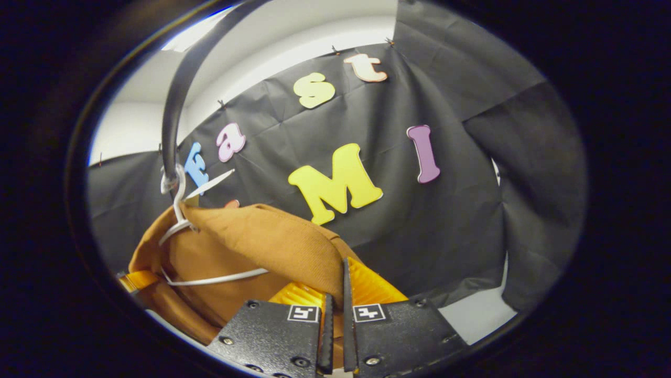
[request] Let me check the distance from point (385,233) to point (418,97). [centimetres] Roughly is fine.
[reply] 79
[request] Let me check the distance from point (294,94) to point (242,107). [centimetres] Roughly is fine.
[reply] 33
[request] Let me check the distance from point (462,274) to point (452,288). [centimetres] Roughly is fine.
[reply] 14
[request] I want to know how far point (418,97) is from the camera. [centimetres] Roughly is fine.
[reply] 65
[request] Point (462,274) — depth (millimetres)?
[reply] 721
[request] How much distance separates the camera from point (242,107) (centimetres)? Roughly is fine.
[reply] 75
